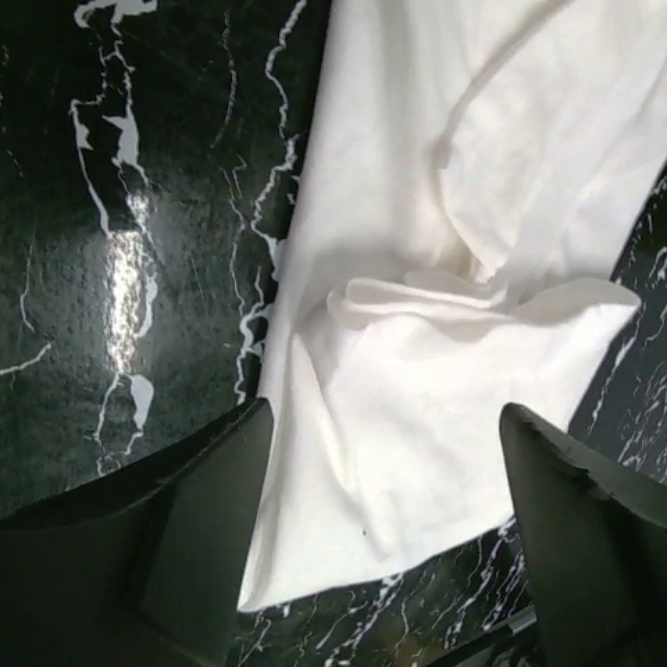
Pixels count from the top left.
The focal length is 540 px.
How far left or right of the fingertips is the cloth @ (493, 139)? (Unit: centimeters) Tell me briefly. Just about 4.5 cm to the right.
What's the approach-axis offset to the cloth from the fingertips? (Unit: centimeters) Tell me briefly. That'd be 13.8 cm.
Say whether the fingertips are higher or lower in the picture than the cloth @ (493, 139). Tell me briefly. In the picture, the fingertips appear lower than the cloth @ (493, 139).
